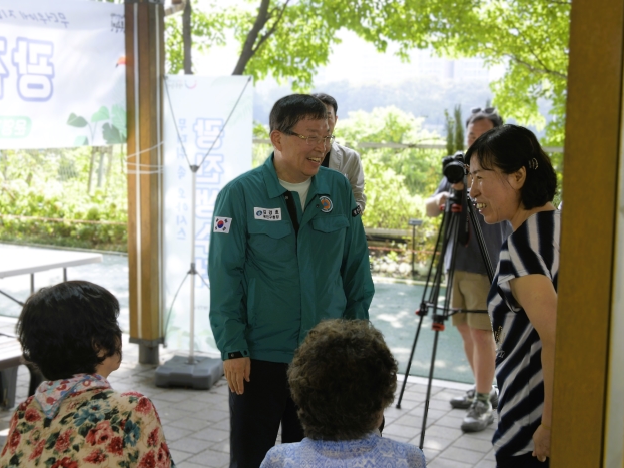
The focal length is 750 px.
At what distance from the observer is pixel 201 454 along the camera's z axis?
3962 mm

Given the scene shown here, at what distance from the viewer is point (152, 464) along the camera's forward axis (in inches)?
68.6

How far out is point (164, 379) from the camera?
5033mm

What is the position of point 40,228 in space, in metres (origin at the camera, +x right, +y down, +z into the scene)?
(-4.19, -0.08, 11.59)

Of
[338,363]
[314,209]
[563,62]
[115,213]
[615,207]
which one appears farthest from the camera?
[115,213]

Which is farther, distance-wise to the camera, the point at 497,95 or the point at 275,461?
the point at 497,95

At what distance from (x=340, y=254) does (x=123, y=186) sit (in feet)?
31.1

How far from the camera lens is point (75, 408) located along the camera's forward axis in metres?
1.74

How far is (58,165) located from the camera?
40.0 ft

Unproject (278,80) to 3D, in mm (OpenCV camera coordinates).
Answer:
(-409, -1896, 9282)

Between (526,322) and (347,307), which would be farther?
(347,307)

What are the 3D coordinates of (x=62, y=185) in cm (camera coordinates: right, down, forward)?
(-395, -76, 1190)

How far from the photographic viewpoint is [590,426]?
1342 millimetres

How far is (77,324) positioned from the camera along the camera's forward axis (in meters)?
1.79

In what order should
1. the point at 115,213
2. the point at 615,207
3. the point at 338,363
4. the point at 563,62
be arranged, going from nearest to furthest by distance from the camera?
the point at 615,207
the point at 338,363
the point at 563,62
the point at 115,213

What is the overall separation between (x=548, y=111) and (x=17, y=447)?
30.2 ft

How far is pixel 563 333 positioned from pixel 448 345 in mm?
5131

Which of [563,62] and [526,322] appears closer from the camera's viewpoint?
[526,322]

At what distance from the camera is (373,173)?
911 centimetres

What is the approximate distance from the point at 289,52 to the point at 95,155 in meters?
4.44

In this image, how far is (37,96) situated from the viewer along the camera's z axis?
4632 mm

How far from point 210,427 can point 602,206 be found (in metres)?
3.46

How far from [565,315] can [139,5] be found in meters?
4.49
